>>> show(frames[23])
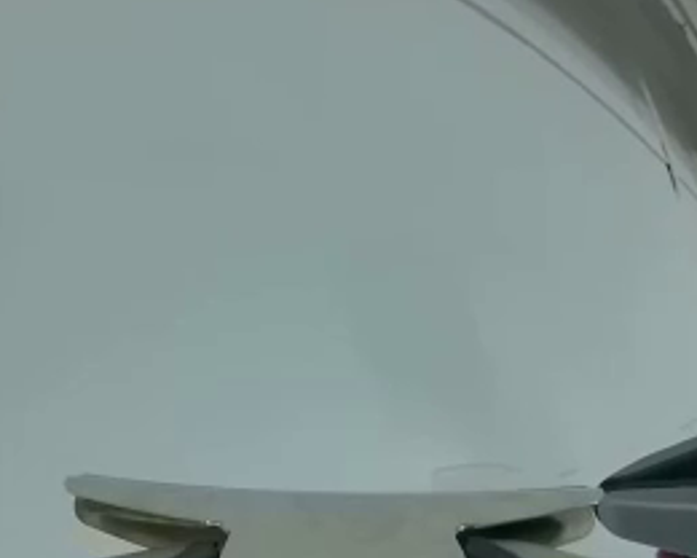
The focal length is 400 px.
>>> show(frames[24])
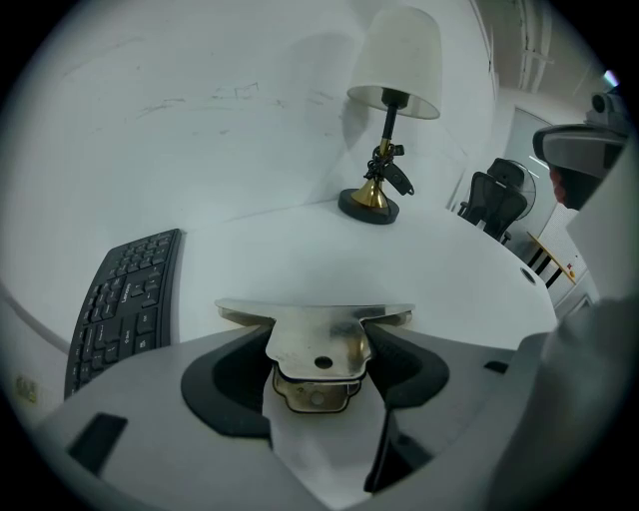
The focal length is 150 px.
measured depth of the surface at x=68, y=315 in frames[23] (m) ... 0.34
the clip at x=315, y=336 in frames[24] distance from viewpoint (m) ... 0.08
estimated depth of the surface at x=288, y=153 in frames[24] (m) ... 0.23
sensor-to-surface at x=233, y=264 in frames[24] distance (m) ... 0.17
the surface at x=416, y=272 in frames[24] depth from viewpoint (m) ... 0.19
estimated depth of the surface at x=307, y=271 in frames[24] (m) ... 0.18
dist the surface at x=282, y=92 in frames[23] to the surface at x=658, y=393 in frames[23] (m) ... 1.22
